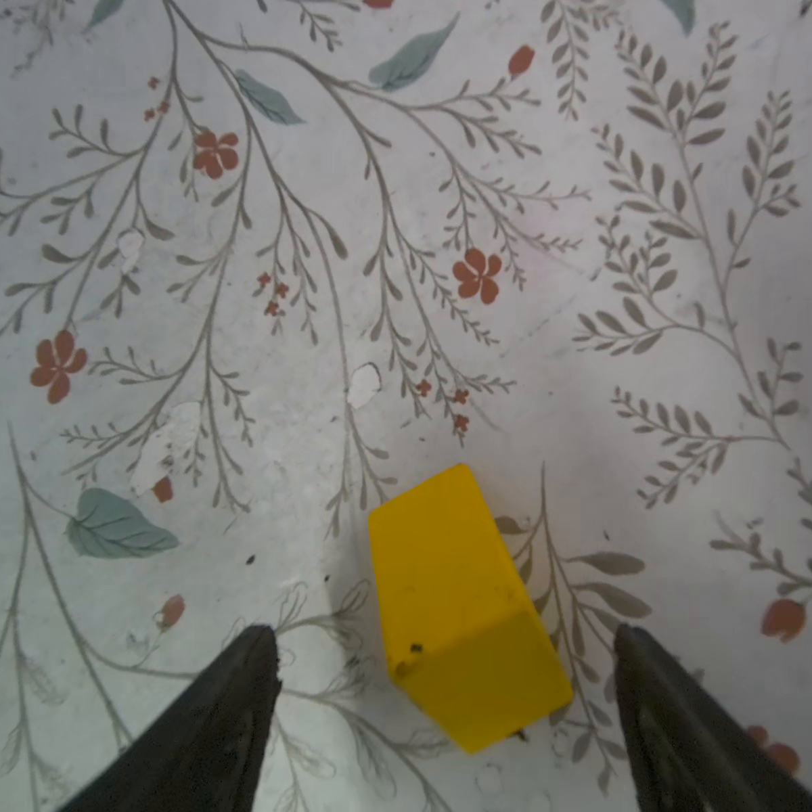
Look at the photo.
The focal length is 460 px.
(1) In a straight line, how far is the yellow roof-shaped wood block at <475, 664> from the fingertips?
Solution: 0.9 centimeters
